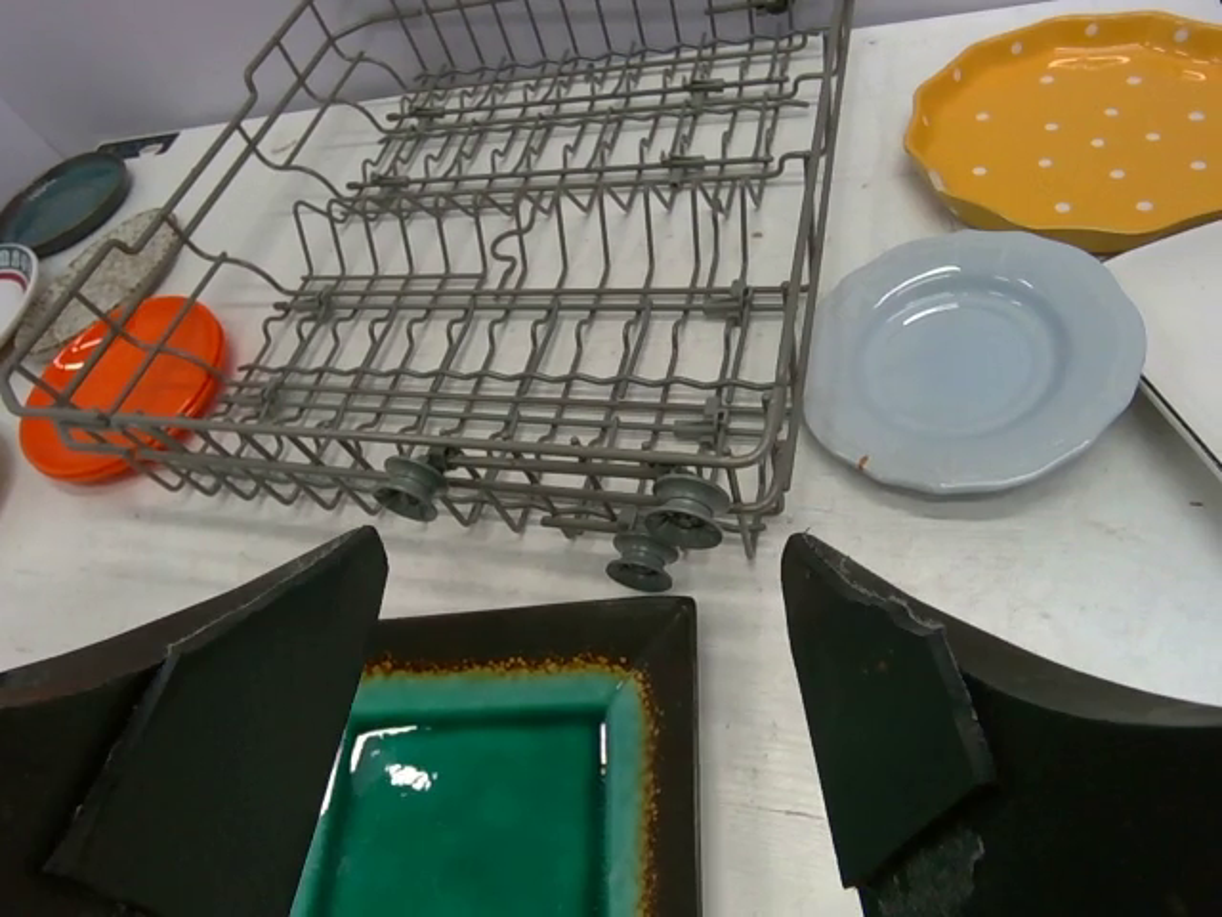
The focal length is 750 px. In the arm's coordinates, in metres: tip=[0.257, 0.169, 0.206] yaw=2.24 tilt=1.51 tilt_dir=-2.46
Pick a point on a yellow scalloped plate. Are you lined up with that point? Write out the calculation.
Yellow scalloped plate: pixel (1072, 128)
Going straight down, the gripper lands at: (727, 777)
Gap right in the picture ≈ 0.233 m
Gap up in the picture ≈ 0.336 m
Picture right, in the arm's axes = (cos(yaw), sin(yaw)) = (cos(2.24), sin(2.24)) = (-0.620, 0.784)
Picture up, in the arm's axes = (-sin(yaw), cos(yaw)) = (-0.784, -0.620)
Move = gap right × picture right + gap up × picture up = 0.233 × (-0.620, 0.784) + 0.336 × (-0.784, -0.620) = (-0.408, -0.026) m
New position = tip + move = (0.257, 0.169) + (-0.408, -0.026) = (-0.151, 0.143) m
Length of the move = √((-0.408)² + (-0.026)²) = 0.409 m
Lined up (within 0.02 m)? 0.409 ≥ 0.02, so no
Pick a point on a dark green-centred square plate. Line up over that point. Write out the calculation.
Dark green-centred square plate: pixel (516, 772)
Going straight down, the gripper lands at: (727, 777)
Gap right in the picture ≈ -0.085 m
Gap up in the picture ≈ 0.004 m
Picture right, in the arm's axes = (cos(yaw), sin(yaw)) = (cos(2.24), sin(2.24)) = (-0.620, 0.784)
Picture up, in the arm's axes = (-sin(yaw), cos(yaw)) = (-0.784, -0.620)
Move = gap right × picture right + gap up × picture up = -0.085 × (-0.620, 0.784) + 0.004 × (-0.784, -0.620) = (0.050, -0.069) m
New position = tip + move = (0.257, 0.169) + (0.050, -0.069) = (0.307, 0.100) m
Length of the move = √(0.050² + (-0.069)²) = 0.085 m
Lined up to begin with (within 0.02 m)? 0.085 ≥ 0.02, so no
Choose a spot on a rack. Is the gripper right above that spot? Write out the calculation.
Rack: pixel (516, 300)
Going straight down, the gripper lands at: (727, 777)
Gap right in the picture ≈ -0.108 m
Gap up in the picture ≈ 0.293 m
Picture right, in the arm's axes = (cos(yaw), sin(yaw)) = (cos(2.24), sin(2.24)) = (-0.620, 0.784)
Picture up, in the arm's axes = (-sin(yaw), cos(yaw)) = (-0.784, -0.620)
Move = gap right × picture right + gap up × picture up = -0.108 × (-0.620, 0.784) + 0.293 × (-0.784, -0.620) = (-0.163, -0.266) m
New position = tip + move = (0.257, 0.169) + (-0.163, -0.266) = (0.094, -0.097) m
Length of the move = √((-0.163)² + (-0.266)²) = 0.312 m
Lined up (within 0.02 m)? 0.312 ≥ 0.02, so no
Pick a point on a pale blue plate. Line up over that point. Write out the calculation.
Pale blue plate: pixel (978, 354)
Going straight down, the gripper lands at: (727, 777)
Gap right in the picture ≈ 0.141 m
Gap up in the picture ≈ 0.185 m
Picture right, in the arm's axes = (cos(yaw), sin(yaw)) = (cos(2.24), sin(2.24)) = (-0.620, 0.784)
Picture up, in the arm's axes = (-sin(yaw), cos(yaw)) = (-0.784, -0.620)
Move = gap right × picture right + gap up × picture up = 0.141 × (-0.620, 0.784) + 0.185 × (-0.784, -0.620) = (-0.232, -0.004) m
New position = tip + move = (0.257, 0.169) + (-0.232, -0.004) = (0.025, 0.165) m
Length of the move = √((-0.232)² + (-0.004)²) = 0.232 m
Lined up to begin with (within 0.02 m)? 0.232 ≥ 0.02, so no
